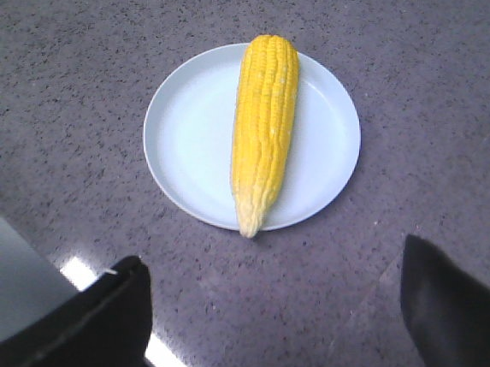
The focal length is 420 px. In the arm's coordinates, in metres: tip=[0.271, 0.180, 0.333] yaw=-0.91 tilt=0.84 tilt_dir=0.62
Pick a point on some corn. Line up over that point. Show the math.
Corn: at (268, 74)
Spot straight below the gripper: (268, 351)
Offset right in the image ≈ 0.001 m
Offset up in the image ≈ 0.203 m
Image right, in the arm's axes = (cos(yaw), sin(yaw)) = (cos(-0.91), sin(-0.91)) = (0.614, -0.790)
Image up, in the arm's axes = (-sin(yaw), cos(yaw)) = (0.790, 0.614)
Move = offset right × image right + offset up × image up = 0.001 × (0.614, -0.790) + 0.203 × (0.790, 0.614) = (0.161, 0.124) m
Goal = tip + move = (0.271, 0.180) + (0.161, 0.124) = (0.432, 0.304) m
Length of the move = √(0.161² + 0.124²) = 0.203 m
Lined up before the move (within 0.02 m)? 0.203 ≥ 0.02, so no
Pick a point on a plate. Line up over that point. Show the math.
Plate: at (189, 121)
Spot straight below the gripper: (268, 351)
Offset right in the image ≈ -0.069 m
Offset up in the image ≈ 0.188 m
Image right, in the arm's axes = (cos(yaw), sin(yaw)) = (cos(-0.91), sin(-0.91)) = (0.614, -0.790)
Image up, in the arm's axes = (-sin(yaw), cos(yaw)) = (0.790, 0.614)
Move = offset right × image right + offset up × image up = -0.069 × (0.614, -0.790) + 0.188 × (0.790, 0.614) = (0.106, 0.170) m
Goal = tip + move = (0.271, 0.180) + (0.106, 0.170) = (0.377, 0.350) m
Length of the move = √(0.106² + 0.170²) = 0.200 m
Lined up before the move (within 0.02 m)? 0.200 ≥ 0.02, so no
